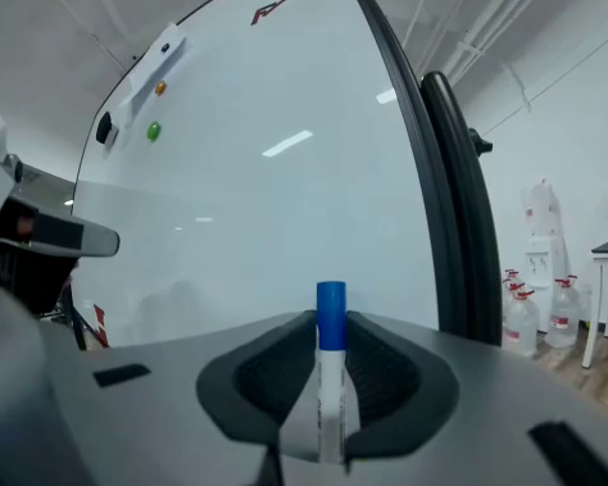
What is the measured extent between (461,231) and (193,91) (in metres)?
0.359

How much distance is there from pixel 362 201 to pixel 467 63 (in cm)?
281.6

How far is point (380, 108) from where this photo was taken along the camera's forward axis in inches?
4.79

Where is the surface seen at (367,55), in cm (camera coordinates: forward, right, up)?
(12.4, 5.4, 17.2)

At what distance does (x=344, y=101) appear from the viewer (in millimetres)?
133

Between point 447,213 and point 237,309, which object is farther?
point 237,309

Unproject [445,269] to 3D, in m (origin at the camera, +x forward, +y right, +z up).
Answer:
(0.105, 0.089, -0.020)

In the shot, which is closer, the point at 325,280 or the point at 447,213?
the point at 447,213

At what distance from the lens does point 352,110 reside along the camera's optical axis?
130 millimetres

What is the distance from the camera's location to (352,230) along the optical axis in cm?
13.1

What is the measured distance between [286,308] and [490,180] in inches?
115.52

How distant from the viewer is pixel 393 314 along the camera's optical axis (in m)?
0.119

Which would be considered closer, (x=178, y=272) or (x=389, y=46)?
(x=389, y=46)

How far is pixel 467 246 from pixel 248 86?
0.840ft

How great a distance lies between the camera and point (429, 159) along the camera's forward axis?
10.7cm

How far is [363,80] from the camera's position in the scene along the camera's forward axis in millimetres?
126

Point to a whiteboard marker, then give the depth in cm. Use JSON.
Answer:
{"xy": [330, 377], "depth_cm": 10.6}

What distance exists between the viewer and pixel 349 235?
131 mm
